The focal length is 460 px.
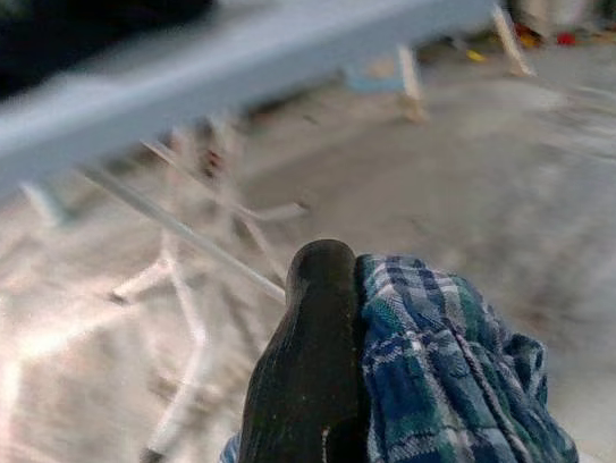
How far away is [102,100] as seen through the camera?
1.386 feet

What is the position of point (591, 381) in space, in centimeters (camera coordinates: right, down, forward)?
(54.1, 28.7, 84.7)

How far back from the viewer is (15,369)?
111.0 centimetres

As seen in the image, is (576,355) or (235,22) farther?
(576,355)

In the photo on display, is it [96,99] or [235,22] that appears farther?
[235,22]

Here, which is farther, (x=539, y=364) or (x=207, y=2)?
(x=207, y=2)

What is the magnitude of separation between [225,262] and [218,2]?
0.406 metres

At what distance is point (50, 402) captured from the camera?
1031mm

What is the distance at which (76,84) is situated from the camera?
1.501ft

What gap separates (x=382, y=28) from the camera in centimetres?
49.3

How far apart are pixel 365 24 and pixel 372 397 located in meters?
0.488

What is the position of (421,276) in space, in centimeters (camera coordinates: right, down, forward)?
(2.0, 0.8, 7.9)

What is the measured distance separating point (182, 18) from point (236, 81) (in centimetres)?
14.9

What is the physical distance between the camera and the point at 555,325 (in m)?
0.940

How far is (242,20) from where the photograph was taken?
53.4 centimetres

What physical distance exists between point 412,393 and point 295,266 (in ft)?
0.130

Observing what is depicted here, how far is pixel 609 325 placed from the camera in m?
0.919

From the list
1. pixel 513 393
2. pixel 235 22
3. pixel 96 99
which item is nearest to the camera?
pixel 513 393

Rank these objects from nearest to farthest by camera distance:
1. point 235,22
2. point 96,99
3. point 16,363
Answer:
point 96,99, point 235,22, point 16,363

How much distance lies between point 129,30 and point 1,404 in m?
0.944

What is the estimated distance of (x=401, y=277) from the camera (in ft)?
0.256

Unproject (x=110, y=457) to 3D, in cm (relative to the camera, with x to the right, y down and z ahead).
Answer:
(-39.2, 45.1, 91.7)

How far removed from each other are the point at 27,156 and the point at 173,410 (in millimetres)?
696
